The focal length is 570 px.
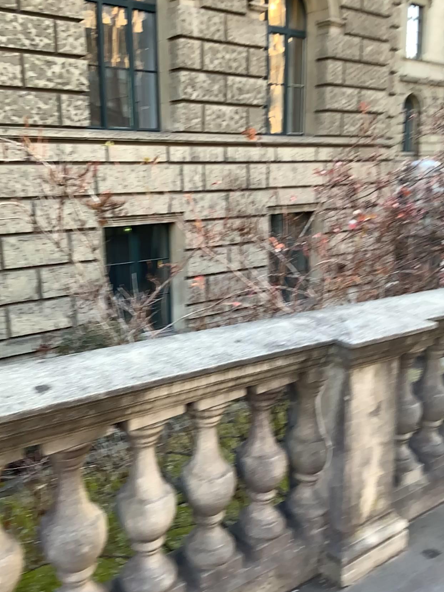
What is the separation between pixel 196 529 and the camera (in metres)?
2.08

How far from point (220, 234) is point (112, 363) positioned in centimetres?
172

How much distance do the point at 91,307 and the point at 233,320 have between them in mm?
631

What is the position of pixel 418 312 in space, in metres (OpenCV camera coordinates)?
(0.82, 0.07, 2.38)

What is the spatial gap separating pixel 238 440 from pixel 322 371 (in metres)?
0.42

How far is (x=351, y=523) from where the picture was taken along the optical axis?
234cm

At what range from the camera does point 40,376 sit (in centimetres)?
153

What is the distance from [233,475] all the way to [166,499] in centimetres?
33

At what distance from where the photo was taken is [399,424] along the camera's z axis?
2798 mm

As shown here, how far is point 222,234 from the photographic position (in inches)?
128

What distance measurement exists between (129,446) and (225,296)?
3.93 feet

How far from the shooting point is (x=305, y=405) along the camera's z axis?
2313 mm

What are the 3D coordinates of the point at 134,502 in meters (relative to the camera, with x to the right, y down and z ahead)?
(-0.28, 0.66, 1.85)

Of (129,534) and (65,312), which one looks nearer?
(129,534)

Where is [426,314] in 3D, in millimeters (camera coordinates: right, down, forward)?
(850, 78, 2360)

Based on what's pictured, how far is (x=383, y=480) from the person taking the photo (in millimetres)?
2470

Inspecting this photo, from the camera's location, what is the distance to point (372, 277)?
2.85 m

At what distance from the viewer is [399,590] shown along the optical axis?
2.31 m

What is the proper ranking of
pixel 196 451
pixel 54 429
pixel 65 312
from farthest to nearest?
pixel 65 312
pixel 196 451
pixel 54 429

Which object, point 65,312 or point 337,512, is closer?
point 337,512

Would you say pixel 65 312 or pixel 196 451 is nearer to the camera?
pixel 196 451

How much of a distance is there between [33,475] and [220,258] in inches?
61.6

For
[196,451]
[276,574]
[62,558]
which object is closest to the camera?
[62,558]
